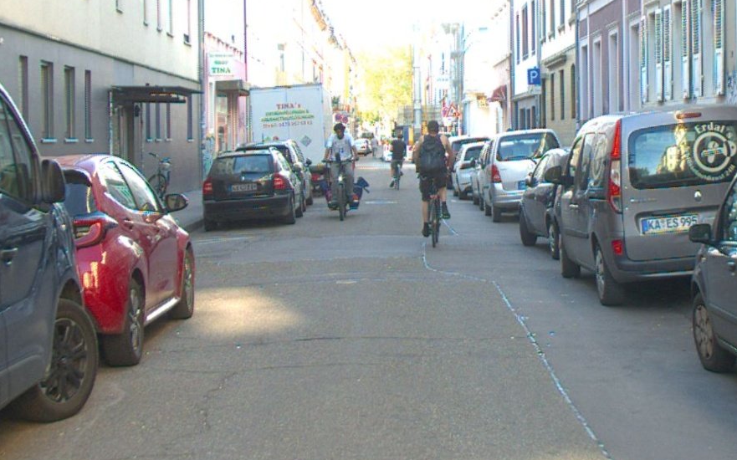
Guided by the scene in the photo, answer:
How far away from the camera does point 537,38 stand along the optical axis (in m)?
51.6

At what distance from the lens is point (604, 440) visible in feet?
23.3

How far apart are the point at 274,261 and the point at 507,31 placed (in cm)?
4962

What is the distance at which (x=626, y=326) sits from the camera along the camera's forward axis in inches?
445

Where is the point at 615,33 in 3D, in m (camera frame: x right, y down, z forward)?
(6.30, -4.76, 33.97)

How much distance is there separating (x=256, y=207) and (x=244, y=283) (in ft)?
34.4

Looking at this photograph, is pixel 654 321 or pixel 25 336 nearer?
pixel 25 336

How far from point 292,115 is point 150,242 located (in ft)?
98.4

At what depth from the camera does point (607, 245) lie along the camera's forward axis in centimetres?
1247

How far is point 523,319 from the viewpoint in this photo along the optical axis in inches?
457

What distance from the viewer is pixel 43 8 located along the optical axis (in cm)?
2435

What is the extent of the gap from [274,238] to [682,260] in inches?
444

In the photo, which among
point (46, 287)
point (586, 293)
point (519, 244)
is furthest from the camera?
point (519, 244)

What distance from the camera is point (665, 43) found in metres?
27.5

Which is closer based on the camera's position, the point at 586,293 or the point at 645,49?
the point at 586,293

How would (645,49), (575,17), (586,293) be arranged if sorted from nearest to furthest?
1. (586,293)
2. (645,49)
3. (575,17)

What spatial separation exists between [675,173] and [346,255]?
21.9 ft

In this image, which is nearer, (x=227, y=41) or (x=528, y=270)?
(x=528, y=270)

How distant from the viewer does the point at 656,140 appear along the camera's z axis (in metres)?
12.2

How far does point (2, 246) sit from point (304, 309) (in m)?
6.15

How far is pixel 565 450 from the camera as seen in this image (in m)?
6.86

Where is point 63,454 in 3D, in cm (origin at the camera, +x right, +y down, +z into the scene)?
(-156, 109, 719)

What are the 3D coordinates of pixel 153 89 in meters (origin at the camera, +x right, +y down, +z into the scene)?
(-5.02, -3.13, 31.97)
